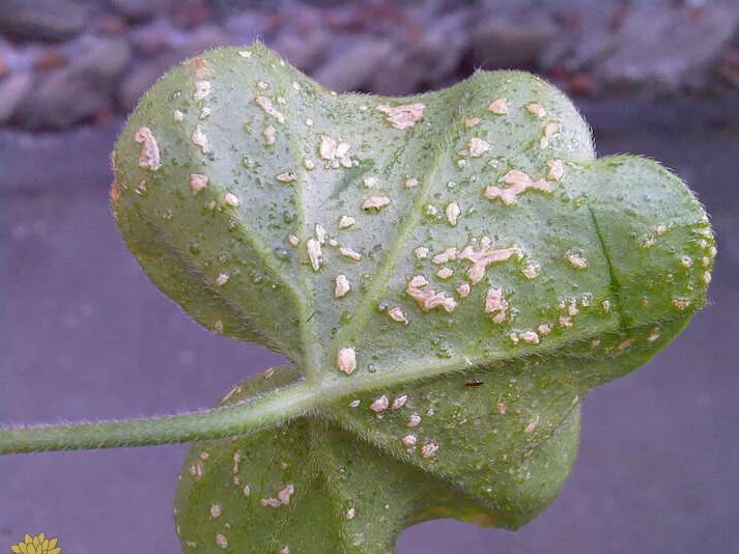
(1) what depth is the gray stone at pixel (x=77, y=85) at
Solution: roughly 0.925 m
